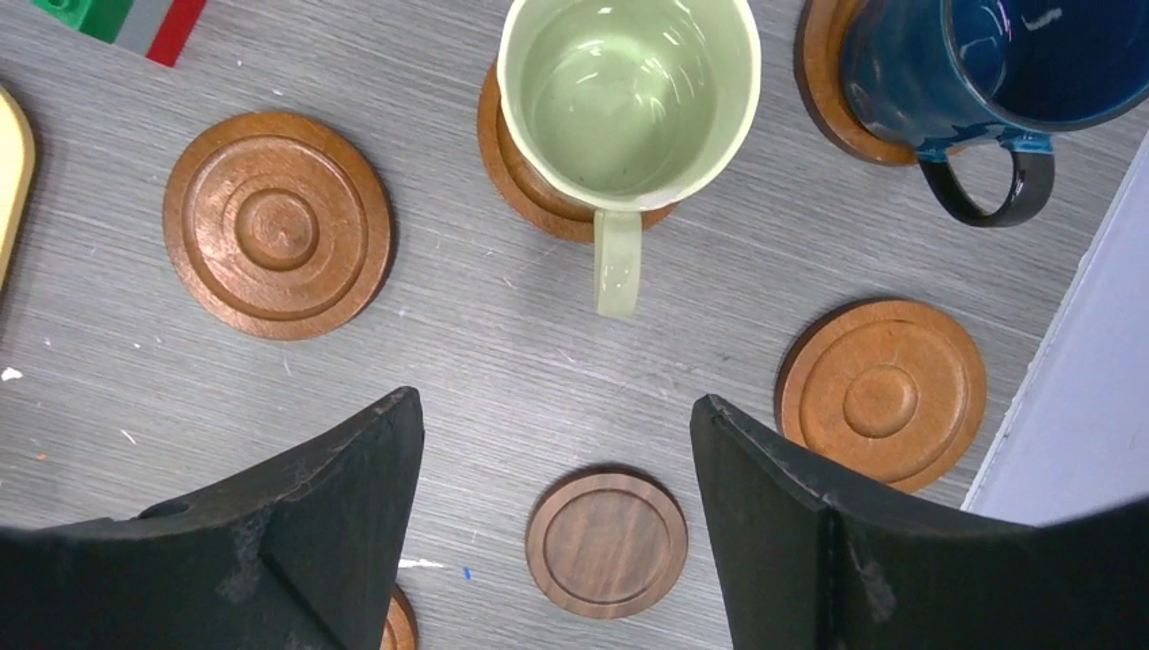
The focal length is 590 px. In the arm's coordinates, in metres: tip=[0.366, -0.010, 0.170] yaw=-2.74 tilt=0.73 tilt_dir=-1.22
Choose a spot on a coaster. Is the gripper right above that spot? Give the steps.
Coaster: at (277, 213)
Where the gripper would land: (546, 324)
Offset right in the picture ≈ -0.131 m
Offset up in the picture ≈ 0.057 m
Picture right, in the arm's axes = (cos(yaw), sin(yaw)) = (cos(-2.74), sin(-2.74)) = (-0.920, -0.391)
Picture up, in the arm's axes = (-sin(yaw), cos(yaw)) = (0.391, -0.920)
Move = offset right · picture right + offset up · picture up = -0.131 · (-0.920, -0.391) + 0.057 · (0.391, -0.920) = (0.143, -0.001) m
Goal = tip + move = (0.366, -0.010) + (0.143, -0.001) = (0.509, -0.011) m
Length of the move = √(0.143² + (-0.001)²) = 0.143 m
Lined up (within 0.02 m)? 0.143 ≥ 0.02, so no
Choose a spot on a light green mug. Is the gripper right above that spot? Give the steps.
Light green mug: at (628, 73)
Where the gripper would land: (546, 324)
Offset right in the picture ≈ 0.038 m
Offset up in the picture ≈ 0.120 m
Picture right, in the arm's axes = (cos(yaw), sin(yaw)) = (cos(-2.74), sin(-2.74)) = (-0.920, -0.391)
Picture up, in the arm's axes = (-sin(yaw), cos(yaw)) = (0.391, -0.920)
Move = offset right · picture right + offset up · picture up = 0.038 · (-0.920, -0.391) + 0.120 · (0.391, -0.920) = (0.012, -0.125) m
Goal = tip + move = (0.366, -0.010) + (0.012, -0.125) = (0.378, -0.135) m
Length of the move = √(0.012² + (-0.125)²) = 0.126 m
Lined up (within 0.02 m)? 0.126 ≥ 0.02, so no
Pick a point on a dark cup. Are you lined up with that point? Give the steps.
Dark cup: at (919, 60)
Where the gripper would land: (546, 324)
Offset right in the picture ≈ 0.136 m
Offset up in the picture ≈ 0.108 m
Picture right, in the arm's axes = (cos(yaw), sin(yaw)) = (cos(-2.74), sin(-2.74)) = (-0.920, -0.391)
Picture up, in the arm's axes = (-sin(yaw), cos(yaw)) = (0.391, -0.920)
Move = offset right · picture right + offset up · picture up = 0.136 · (-0.920, -0.391) + 0.108 · (0.391, -0.920) = (-0.083, -0.153) m
Goal = tip + move = (0.366, -0.010) + (-0.083, -0.153) = (0.283, -0.163) m
Length of the move = √((-0.083)² + (-0.153)²) = 0.174 m
Lined up (within 0.02 m)? 0.174 ≥ 0.02, so no
